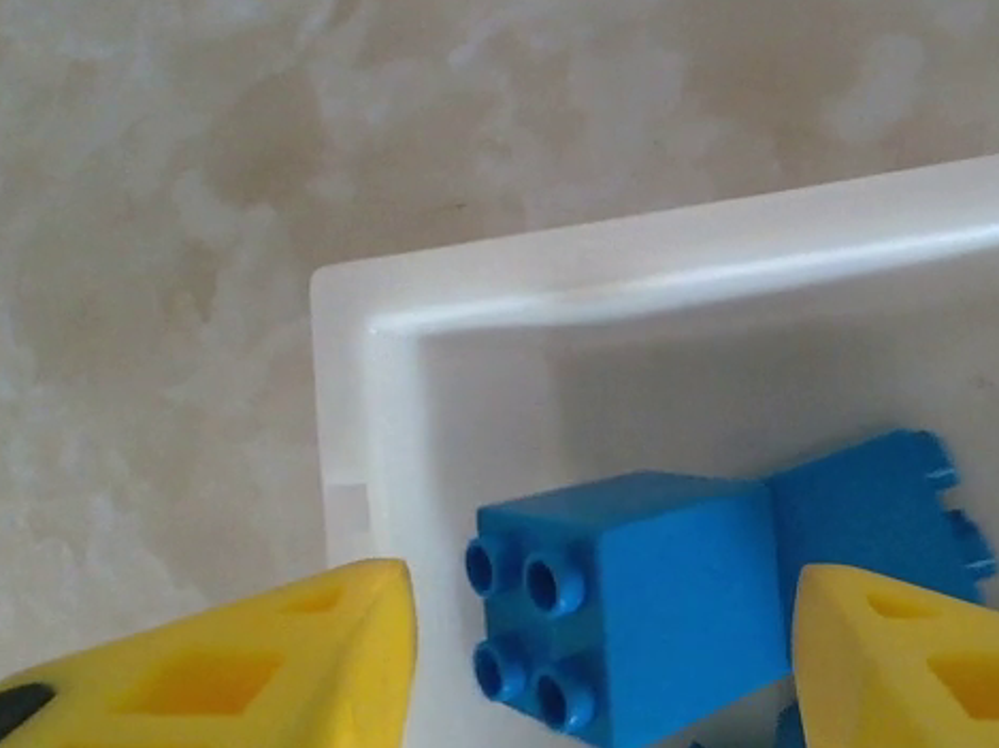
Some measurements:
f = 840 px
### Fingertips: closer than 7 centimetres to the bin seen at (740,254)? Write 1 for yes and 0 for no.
1

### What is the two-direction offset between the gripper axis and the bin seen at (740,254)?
right: 1.7 centimetres, up: 3.0 centimetres

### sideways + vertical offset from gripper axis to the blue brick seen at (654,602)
right: 0.7 centimetres, down: 2.0 centimetres

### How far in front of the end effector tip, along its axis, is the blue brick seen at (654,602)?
2.0 centimetres

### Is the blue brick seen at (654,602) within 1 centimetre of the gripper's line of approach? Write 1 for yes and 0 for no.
0

